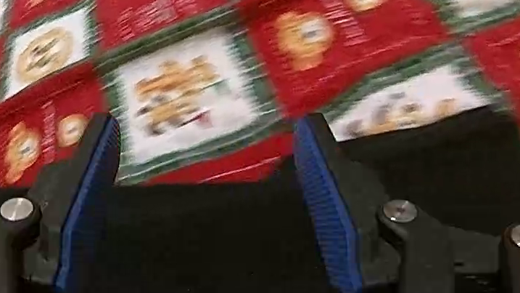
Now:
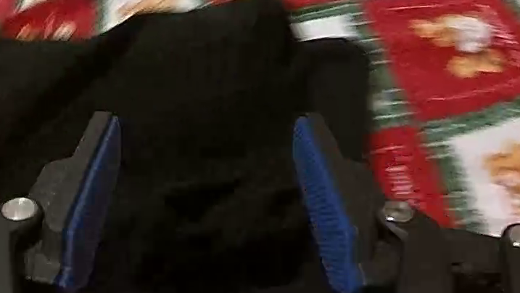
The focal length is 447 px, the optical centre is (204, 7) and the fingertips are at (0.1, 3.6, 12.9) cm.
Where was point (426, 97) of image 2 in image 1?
out of view
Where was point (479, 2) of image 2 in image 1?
out of view
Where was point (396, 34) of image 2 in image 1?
[517, 78]
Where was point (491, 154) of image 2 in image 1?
out of view
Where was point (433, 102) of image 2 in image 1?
out of view
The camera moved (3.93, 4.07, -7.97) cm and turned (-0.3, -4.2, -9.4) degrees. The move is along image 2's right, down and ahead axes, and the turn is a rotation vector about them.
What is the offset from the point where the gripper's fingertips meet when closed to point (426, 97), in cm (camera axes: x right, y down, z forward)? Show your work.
In image 1: out of view, so can't triangulate
Estimated depth ≈ 20.0 cm
Right of the camera ≈ 11.1 cm
Down from the camera ≈ 4.4 cm
From the fingertips = (right, down, depth) - fingertips = (11.1, 4.4, 20.0) - (0.1, 3.6, 12.9) = (11.0, 0.8, 7.1) cm
Would the fingertips close on that exact spot? no
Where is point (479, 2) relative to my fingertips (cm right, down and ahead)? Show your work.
In image 1: out of view, so can't triangulate
Estimated depth ≈ 24.4 cm
Right of the camera ≈ 17.4 cm
Down from the camera ≈ -0.3 cm
From the fingertips = (right, down, depth) - fingertips = (17.4, -0.3, 24.4) - (0.1, 3.6, 12.9) = (17.3, -3.9, 11.5) cm
Would the fingertips close on that exact spot? no
